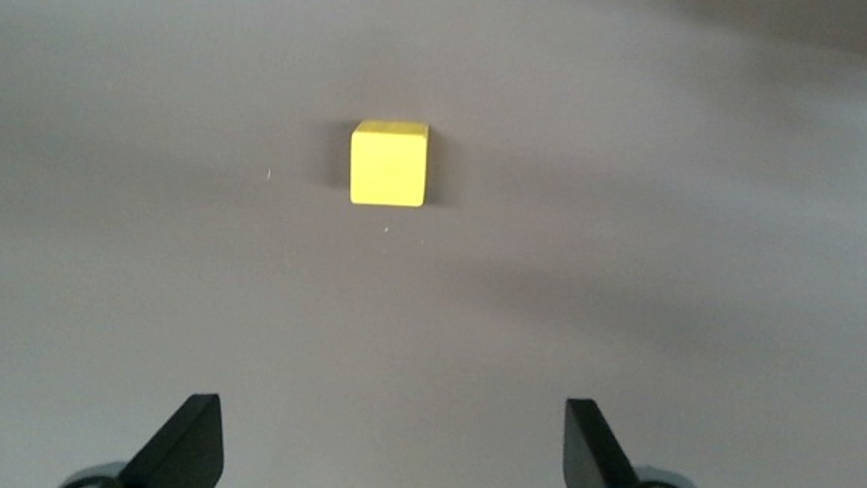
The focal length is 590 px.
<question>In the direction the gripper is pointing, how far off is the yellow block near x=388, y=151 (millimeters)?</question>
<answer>around 229 millimeters</answer>
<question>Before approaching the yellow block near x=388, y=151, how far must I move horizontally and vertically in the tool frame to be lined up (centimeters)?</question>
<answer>1.9 centimeters left; 6.5 centimeters up</answer>
